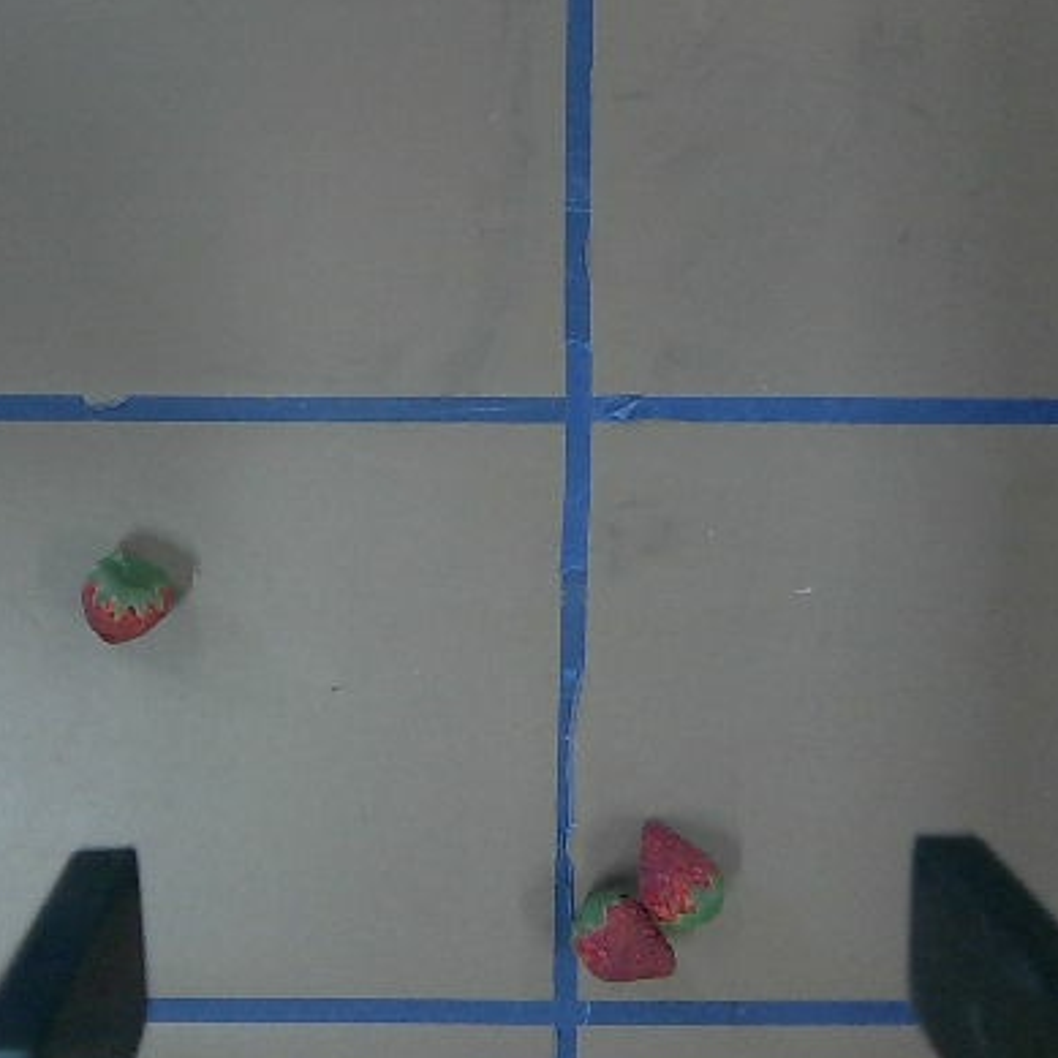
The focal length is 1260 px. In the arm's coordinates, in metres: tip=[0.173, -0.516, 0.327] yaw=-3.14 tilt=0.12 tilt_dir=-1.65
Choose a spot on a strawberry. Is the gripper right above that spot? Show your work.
Strawberry: at (621, 945)
Where the gripper would land: (456, 579)
Gap right in the image ≈ 0.059 m
Gap up in the image ≈ -0.135 m
Image right, in the arm's axes = (cos(yaw), sin(yaw)) = (cos(-3.14), sin(-3.14)) = (-1.000, -0.002)
Image up, in the arm's axes = (-sin(yaw), cos(yaw)) = (0.002, -1.000)
Move = gap right × image right + gap up × image up = 0.059 × (-1.000, -0.002) + (-0.135) × (0.002, -1.000) = (-0.059, 0.135) m
New position = tip + move = (0.173, -0.516) + (-0.059, 0.135) = (0.114, -0.381) m
Distance to move = √((-0.059)² + 0.135²) = 0.147 m
Lined up (within 0.02 m)? 0.147 ≥ 0.02, so no
